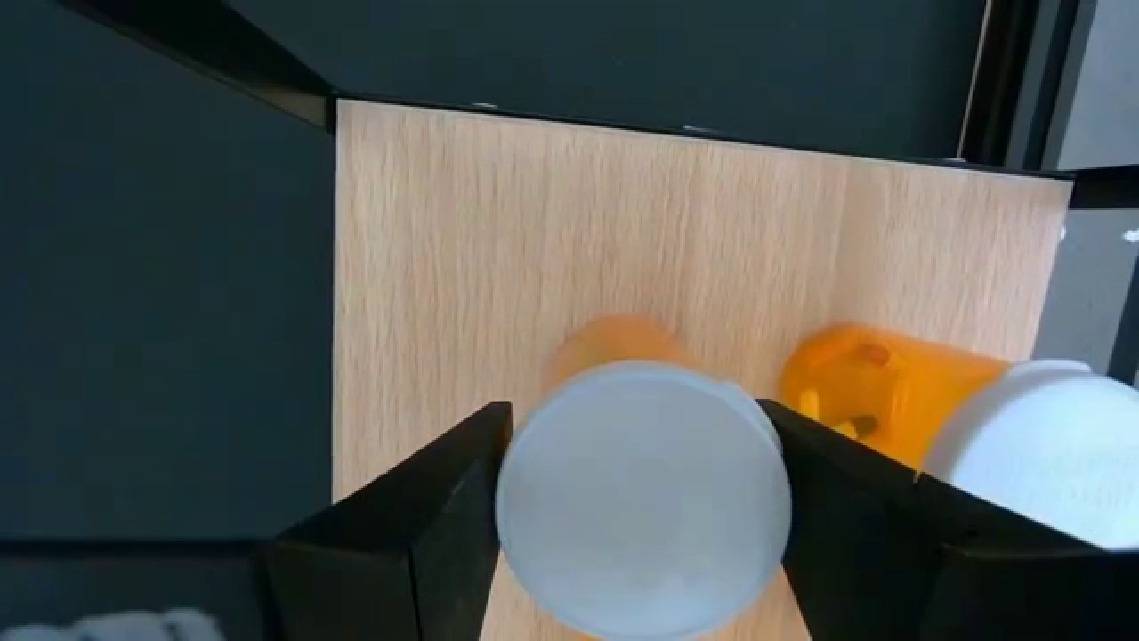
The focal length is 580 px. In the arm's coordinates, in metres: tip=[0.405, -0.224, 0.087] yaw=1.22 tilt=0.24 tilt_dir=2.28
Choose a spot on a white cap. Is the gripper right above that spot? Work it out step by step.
White cap: at (643, 501)
Where the gripper would land: (628, 420)
Error right in the image ~ -0.003 m
Error up in the image ~ -0.003 m
Image right, in the arm's axes = (cos(yaw), sin(yaw)) = (cos(1.22), sin(1.22)) = (0.344, 0.939)
Image up, in the arm's axes = (-sin(yaw), cos(yaw)) = (-0.939, 0.344)
Move = error right * image right + error up * image up = -0.003 * (0.344, 0.939) + (-0.003) * (-0.939, 0.344) = (0.002, -0.004) m
Target = tip + move = (0.405, -0.224) + (0.002, -0.004) = (0.407, -0.228) m
Length of the move = sqrt(0.002**2 + (-0.004)**2) = 0.004 m
Lined up (within 0.02 m)? 0.004 < 0.02, so yes
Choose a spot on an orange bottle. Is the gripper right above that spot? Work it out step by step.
Orange bottle: at (880, 383)
Where the gripper would land: (628, 420)
Error right in the image ~ 0.071 m
Error up in the image ~ -0.003 m
Image right, in the arm's axes = (cos(yaw), sin(yaw)) = (cos(1.22), sin(1.22)) = (0.344, 0.939)
Image up, in the arm's axes = (-sin(yaw), cos(yaw)) = (-0.939, 0.344)
Move = error right * image right + error up * image up = 0.071 * (0.344, 0.939) + (-0.003) * (-0.939, 0.344) = (0.027, 0.066) m
Target = tip + move = (0.405, -0.224) + (0.027, 0.066) = (0.432, -0.158) m
Length of the move = sqrt(0.027**2 + 0.066**2) = 0.071 m
Lined up (within 0.02 m)? 0.071 >= 0.02, so no
